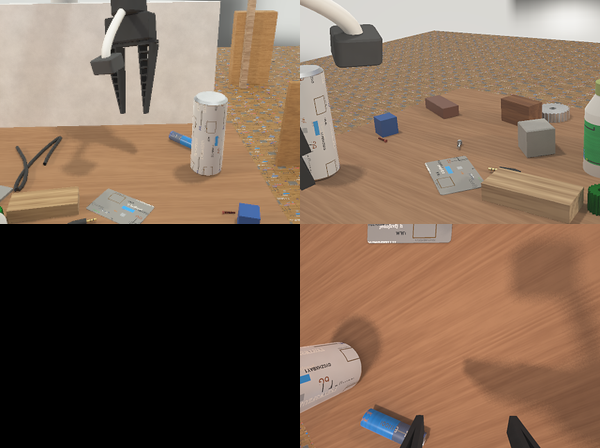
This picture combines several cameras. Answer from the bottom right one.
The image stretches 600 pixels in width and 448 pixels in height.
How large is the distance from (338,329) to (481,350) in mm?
156

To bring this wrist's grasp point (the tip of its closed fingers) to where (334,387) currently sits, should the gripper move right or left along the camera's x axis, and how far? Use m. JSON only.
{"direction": "left", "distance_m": 0.110}

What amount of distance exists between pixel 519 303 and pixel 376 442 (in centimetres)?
20.9

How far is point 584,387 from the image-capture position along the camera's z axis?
151 millimetres

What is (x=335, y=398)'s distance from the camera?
202 mm

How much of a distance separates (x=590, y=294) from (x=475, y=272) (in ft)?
0.317

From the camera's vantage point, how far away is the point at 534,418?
16.1 cm

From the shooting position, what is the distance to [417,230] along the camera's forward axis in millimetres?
167

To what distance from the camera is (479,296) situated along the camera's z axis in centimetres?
16.2

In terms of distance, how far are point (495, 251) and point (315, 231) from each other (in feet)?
0.628

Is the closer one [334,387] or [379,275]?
[334,387]

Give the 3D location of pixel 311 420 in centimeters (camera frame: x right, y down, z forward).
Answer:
(-16.5, 10.2, 21.1)

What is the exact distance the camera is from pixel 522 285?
0.154 m

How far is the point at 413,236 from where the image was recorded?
168 millimetres

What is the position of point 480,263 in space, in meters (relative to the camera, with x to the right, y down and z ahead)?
(0.028, -0.065, 0.159)

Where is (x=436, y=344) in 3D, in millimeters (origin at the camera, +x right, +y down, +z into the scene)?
(-14, 8, 174)

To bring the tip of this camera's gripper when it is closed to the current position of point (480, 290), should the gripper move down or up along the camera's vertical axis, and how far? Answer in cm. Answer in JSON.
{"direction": "up", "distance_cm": 9.0}

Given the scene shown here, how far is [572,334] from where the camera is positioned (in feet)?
0.490

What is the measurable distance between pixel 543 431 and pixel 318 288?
10.70 inches

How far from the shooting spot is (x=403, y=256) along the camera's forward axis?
17.3 cm

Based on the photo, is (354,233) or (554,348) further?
(354,233)

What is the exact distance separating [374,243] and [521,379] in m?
0.194

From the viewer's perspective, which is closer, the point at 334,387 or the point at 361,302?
the point at 334,387

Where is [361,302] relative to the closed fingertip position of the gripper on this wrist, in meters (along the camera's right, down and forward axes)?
(-0.101, -0.084, 0.088)

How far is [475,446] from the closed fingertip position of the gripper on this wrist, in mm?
99
